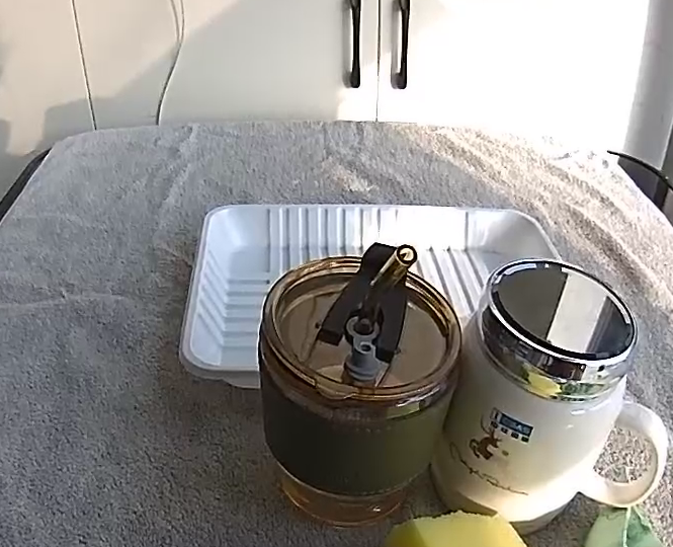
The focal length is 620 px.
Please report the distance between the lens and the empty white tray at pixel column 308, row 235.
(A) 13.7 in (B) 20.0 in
B
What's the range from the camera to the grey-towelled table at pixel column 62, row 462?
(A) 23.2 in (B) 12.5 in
B
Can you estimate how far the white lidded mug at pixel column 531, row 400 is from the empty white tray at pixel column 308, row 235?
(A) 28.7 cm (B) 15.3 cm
A
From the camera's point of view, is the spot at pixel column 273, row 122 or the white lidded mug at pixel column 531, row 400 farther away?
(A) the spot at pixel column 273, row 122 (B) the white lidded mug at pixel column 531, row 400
A
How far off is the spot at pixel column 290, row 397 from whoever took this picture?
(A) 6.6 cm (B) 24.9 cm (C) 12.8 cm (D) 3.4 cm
B
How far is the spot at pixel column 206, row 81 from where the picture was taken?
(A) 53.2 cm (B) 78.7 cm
B
